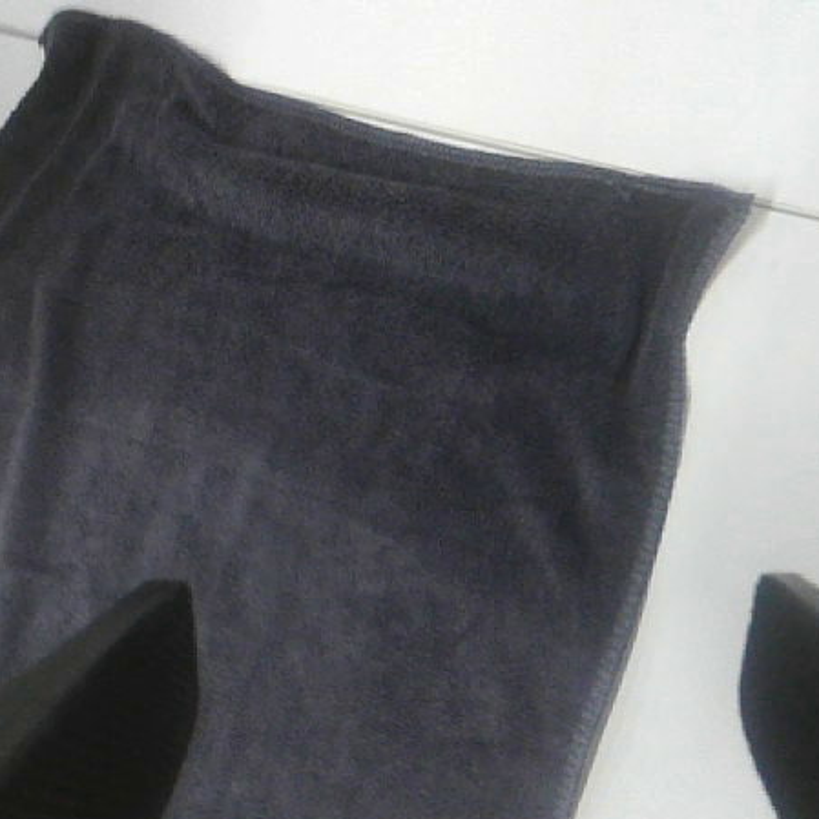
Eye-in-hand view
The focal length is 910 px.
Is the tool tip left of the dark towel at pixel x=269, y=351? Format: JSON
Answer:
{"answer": false}
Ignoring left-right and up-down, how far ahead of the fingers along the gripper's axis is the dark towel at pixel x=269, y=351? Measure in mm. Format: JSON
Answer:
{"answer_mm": 226}
